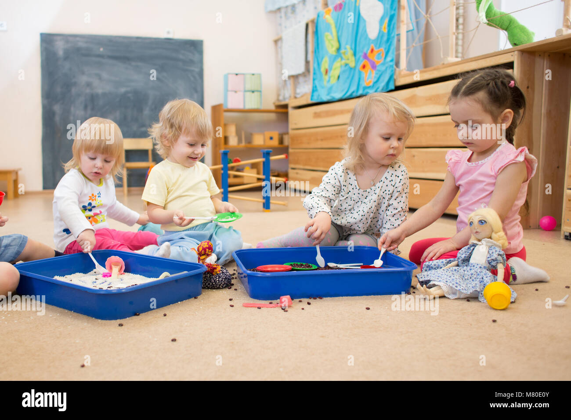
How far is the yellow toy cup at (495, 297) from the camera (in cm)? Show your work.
Edges: (497, 281), (497, 309)
Physical size parallel to the image plane: about 6.2 cm
Apparent size = 309 - 281 = 28 px
Focal length: about 470 px
Distance from the camera = focal length * physical size / apparent size = 470 * 6.2 / 28 = 104.1 cm
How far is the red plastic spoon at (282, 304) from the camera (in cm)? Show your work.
Edges: (242, 306), (291, 299)
Physical size parallel to the image plane: about 11.1 cm
Apparent size = sqrt((291 - 242)^2 + (306 - 299)^2) = 49 px
Distance from the camera = focal length * physical size / apparent size = 470 * 11.1 / 49 = 106.5 cm
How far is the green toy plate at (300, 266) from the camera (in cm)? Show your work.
Edges: (284, 265), (315, 265)
Physical size parallel to the image plane: about 8.3 cm
Apparent size = 315 - 284 = 31 px
Distance from the camera = focal length * physical size / apparent size = 470 * 8.3 / 31 = 125.8 cm
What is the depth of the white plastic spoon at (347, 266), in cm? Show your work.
Edges: (327, 264), (362, 265)
Physical size parallel to the image plane: about 9.6 cm
Apparent size = sqrt((362 - 327)^2 + (265 - 264)^2) = 35 px
Distance from the camera = focal length * physical size / apparent size = 470 * 9.6 / 35 = 128.9 cm
